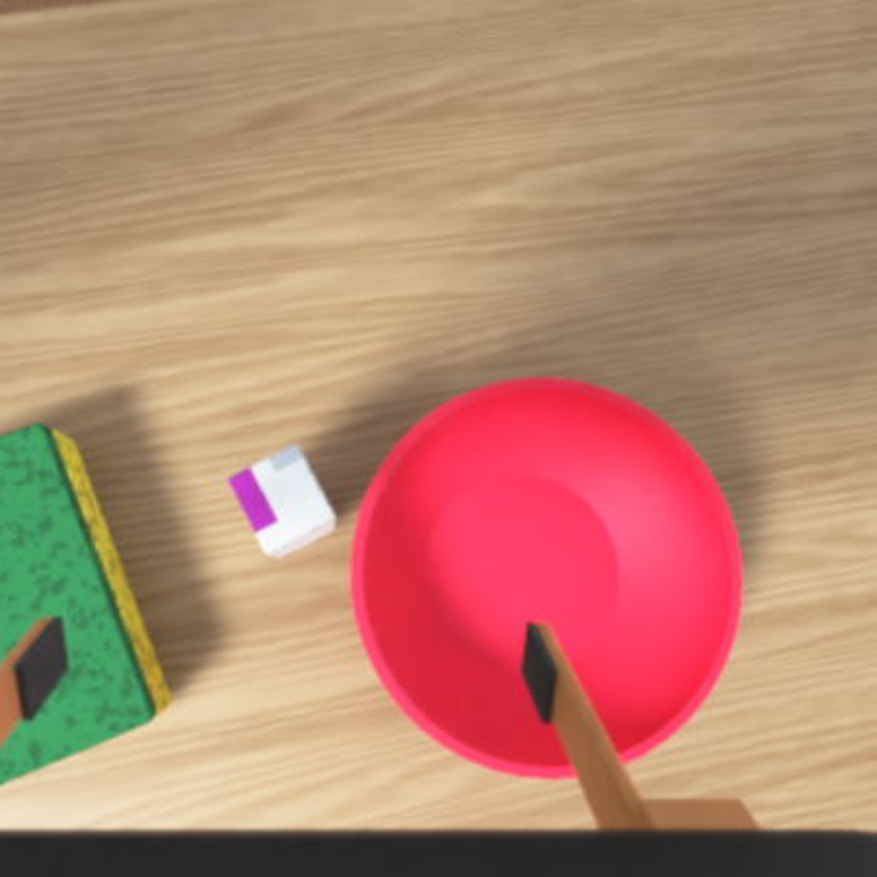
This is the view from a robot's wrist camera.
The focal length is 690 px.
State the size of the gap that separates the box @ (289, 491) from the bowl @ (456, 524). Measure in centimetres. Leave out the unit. 0.6
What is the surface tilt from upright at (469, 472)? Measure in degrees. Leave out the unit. 55
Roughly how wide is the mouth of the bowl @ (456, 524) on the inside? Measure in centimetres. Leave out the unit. 11.3
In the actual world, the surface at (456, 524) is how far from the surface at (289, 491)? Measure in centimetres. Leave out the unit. 7.6
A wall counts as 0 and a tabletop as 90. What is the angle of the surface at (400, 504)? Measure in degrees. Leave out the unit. 42
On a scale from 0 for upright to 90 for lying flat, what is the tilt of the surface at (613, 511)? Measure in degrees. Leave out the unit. 56
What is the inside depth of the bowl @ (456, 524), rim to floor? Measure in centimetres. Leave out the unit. 3.0
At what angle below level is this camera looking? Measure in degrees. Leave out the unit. 75
